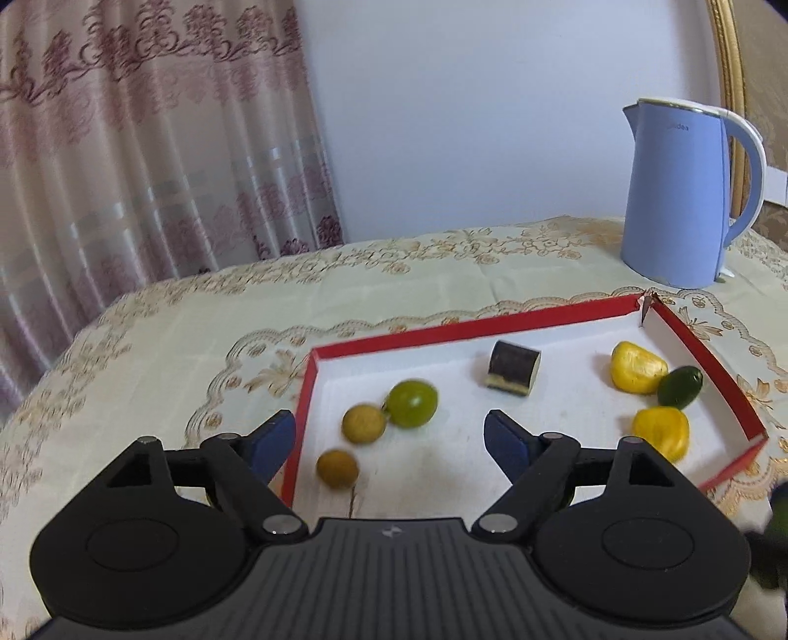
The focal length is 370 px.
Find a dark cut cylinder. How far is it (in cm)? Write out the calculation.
Pixel: (513, 368)
Opposite edges: (506, 391), (519, 345)
Span in pixels = √((519 - 506)² + (391 - 345)²) = 48 px
Physical span ≈ 3.5 cm
Distance from the camera = focal length × physical span / span in pixels = 370 × 3.5 / 48 = 27.0 cm
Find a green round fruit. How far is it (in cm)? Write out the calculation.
Pixel: (411, 402)
Opposite edges: (401, 428), (420, 379)
Span in pixels = √((420 - 401)² + (428 - 379)²) = 53 px
Physical span ≈ 3.7 cm
Distance from the camera = focal length × physical span / span in pixels = 370 × 3.7 / 53 = 25.8 cm
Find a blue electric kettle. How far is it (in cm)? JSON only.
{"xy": [680, 197], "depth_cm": 31.4}
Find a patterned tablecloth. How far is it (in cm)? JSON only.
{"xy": [197, 335], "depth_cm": 42.2}
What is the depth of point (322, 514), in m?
0.205
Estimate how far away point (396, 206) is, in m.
1.221
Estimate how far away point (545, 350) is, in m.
0.300
